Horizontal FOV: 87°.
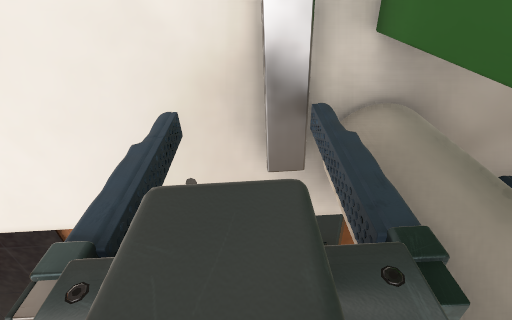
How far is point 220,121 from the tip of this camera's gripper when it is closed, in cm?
6.2

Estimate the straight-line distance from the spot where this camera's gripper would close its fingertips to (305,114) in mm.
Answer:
45

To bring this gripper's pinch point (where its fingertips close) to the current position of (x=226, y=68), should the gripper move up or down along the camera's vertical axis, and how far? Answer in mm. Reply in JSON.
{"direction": "up", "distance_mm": 43}

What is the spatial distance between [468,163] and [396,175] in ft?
0.12

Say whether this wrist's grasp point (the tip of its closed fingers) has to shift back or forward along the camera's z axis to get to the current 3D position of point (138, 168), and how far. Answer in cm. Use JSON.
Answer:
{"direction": "back", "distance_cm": 5.4}

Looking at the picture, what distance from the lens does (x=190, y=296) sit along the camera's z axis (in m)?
0.03

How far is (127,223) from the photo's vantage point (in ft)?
0.31

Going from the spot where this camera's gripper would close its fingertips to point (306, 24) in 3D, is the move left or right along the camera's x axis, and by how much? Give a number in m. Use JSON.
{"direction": "right", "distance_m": 0.035}

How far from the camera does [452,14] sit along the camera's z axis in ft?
0.38

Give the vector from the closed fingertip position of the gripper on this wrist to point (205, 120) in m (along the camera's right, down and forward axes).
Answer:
(-0.035, -0.008, 0.056)

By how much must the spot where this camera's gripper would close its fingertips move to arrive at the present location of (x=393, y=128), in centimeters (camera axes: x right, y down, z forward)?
(9.9, 0.4, 1.4)

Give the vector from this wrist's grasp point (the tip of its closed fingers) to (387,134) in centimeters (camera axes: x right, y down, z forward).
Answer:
(9.4, 0.8, 1.1)

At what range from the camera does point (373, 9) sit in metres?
0.18

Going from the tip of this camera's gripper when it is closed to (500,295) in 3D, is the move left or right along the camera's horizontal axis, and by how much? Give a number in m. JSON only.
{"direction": "right", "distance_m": 0.090}

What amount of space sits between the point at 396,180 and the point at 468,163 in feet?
0.13

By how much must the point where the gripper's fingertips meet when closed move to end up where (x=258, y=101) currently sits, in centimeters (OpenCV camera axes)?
(0.9, -2.2, 4.8)

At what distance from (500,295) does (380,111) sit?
0.455ft

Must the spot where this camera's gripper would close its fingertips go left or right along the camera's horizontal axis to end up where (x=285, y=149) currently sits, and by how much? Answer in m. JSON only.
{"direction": "right", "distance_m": 0.029}

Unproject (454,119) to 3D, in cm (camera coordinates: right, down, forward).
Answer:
(16.9, -3.4, 22.8)

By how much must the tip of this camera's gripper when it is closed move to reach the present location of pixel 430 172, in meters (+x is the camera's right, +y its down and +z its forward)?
(0.098, 0.031, -0.026)
